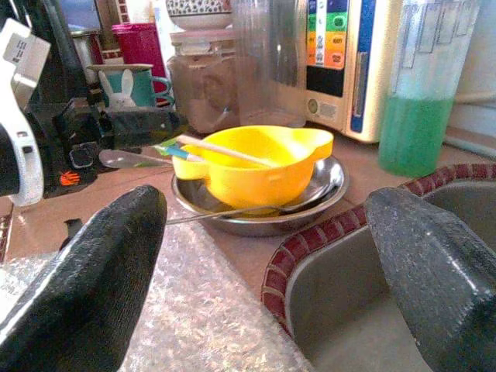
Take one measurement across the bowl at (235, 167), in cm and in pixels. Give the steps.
Physical size ≈ 11.7 cm
Opposite edges: (173, 167), (313, 167)
Size in pixels = 313 - 173 = 140 px
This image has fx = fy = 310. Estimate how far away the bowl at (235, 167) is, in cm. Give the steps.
Distance from the camera = focal length × physical size / size in pixels = 310 × 11.7 / 140 = 25.9 cm
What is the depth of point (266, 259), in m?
0.235
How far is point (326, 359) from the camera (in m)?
0.304
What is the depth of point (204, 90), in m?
0.427
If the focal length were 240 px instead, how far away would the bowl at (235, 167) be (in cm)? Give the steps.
Distance from the camera = focal length × physical size / size in pixels = 240 × 11.7 / 140 = 20.1 cm
